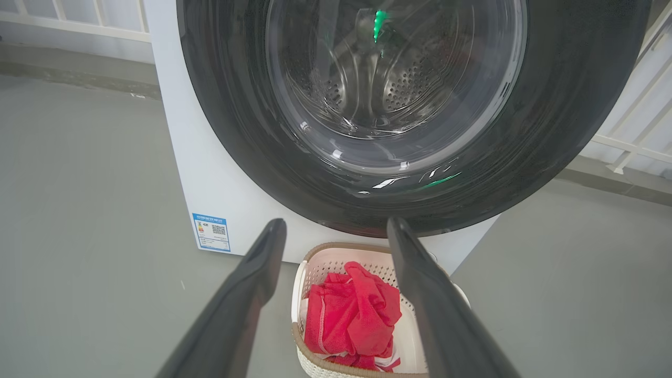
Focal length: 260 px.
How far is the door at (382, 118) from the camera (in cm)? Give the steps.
True size ≈ 50.3 cm
Edge pixels: (207, 118), (605, 118)
Size in the image = 605 - 207 = 398 px
Depth = focal length × true size / size in the image = 260 × 50.3 / 398 = 32.9 cm
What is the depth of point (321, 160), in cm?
42.1
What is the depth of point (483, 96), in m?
0.375
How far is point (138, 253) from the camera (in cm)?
59.4
